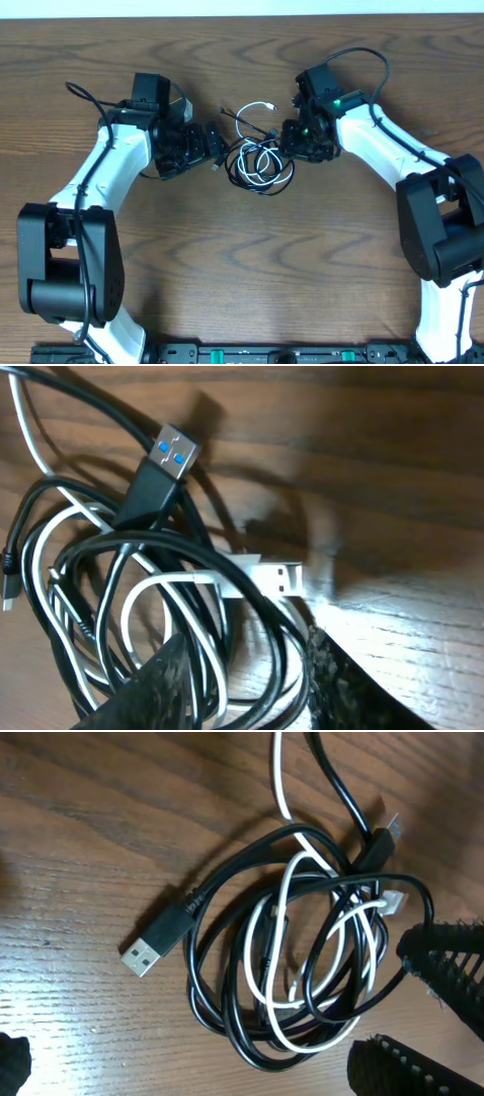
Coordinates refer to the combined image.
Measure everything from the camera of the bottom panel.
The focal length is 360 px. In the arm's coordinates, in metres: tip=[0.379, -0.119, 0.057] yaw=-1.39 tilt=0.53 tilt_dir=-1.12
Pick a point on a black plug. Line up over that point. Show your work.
Black plug: pixel (159, 940)
Going straight down, the gripper lands at: (111, 964)
Offset right in the picture ≈ 0.018 m
Offset up in the picture ≈ 0.011 m
Picture right, in the arm's axes = (cos(yaw), sin(yaw)) = (cos(-1.39), sin(-1.39)) = (0.180, -0.984)
Picture up, in the arm's axes = (-sin(yaw), cos(yaw)) = (0.984, 0.180)
Move = offset right · picture right + offset up · picture up = 0.018 · (0.180, -0.984) + 0.011 · (0.984, 0.180) = (0.014, -0.016) m
Goal = tip + move = (0.379, -0.119) + (0.014, -0.016) = (0.393, -0.135) m
Distance to move = √(0.014² + (-0.016)²) = 0.021 m
Lined up before the move (within 0.02 m)? 0.021 ≥ 0.02, so no
